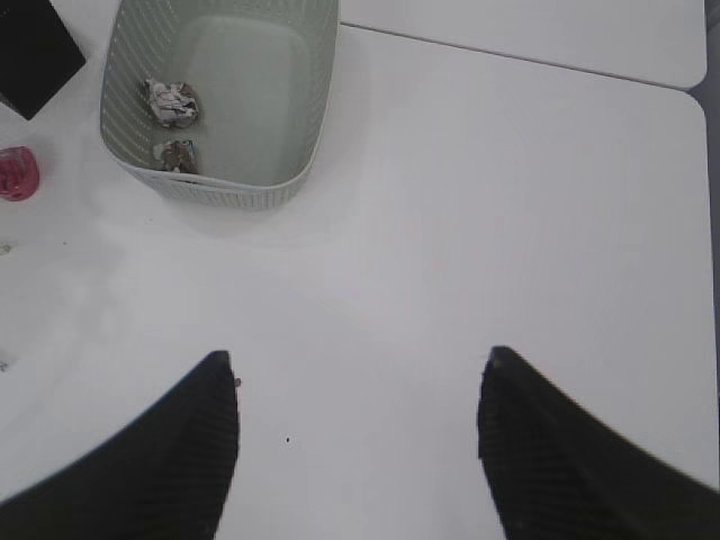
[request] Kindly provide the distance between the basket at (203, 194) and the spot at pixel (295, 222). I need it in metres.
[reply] The distance is about 0.091 m.
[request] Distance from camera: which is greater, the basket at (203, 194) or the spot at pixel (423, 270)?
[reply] The spot at pixel (423, 270) is the farther one.
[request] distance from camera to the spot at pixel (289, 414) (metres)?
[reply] Looks like 0.433 m.
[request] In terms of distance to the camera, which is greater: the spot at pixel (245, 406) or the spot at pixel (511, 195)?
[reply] The spot at pixel (511, 195) sits farther back.
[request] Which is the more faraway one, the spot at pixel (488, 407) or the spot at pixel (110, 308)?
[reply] The spot at pixel (110, 308).
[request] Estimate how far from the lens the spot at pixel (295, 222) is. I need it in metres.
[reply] Around 0.471 m.
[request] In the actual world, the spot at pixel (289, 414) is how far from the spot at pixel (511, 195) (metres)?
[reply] About 0.270 m apart.
